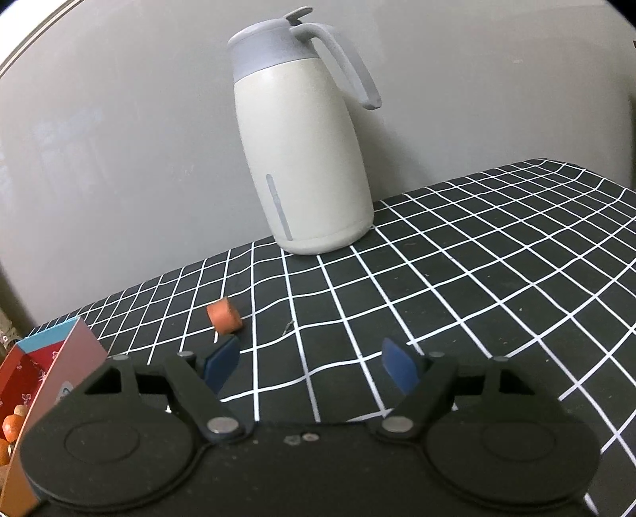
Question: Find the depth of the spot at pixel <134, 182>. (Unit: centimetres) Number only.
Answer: 38.2

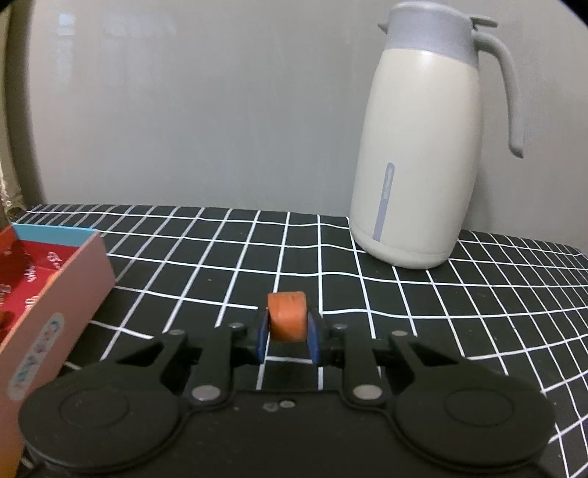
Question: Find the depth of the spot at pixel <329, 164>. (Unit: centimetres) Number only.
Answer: 34.6

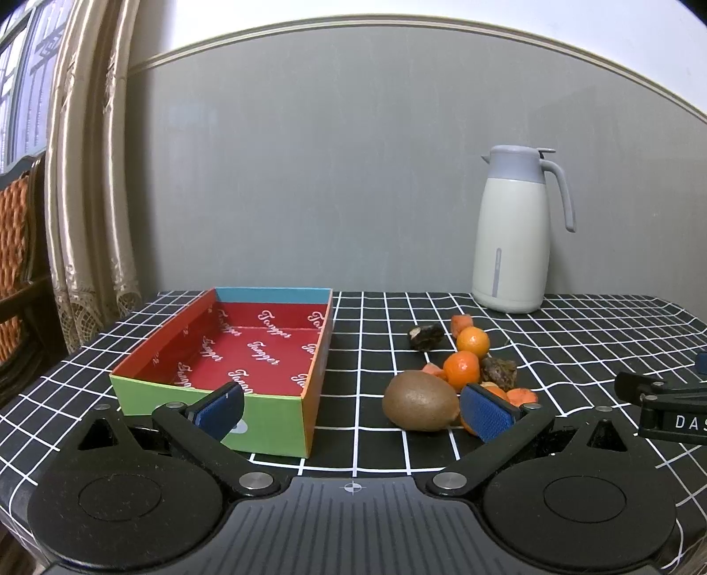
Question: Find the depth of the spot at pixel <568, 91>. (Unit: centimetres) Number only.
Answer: 45.3

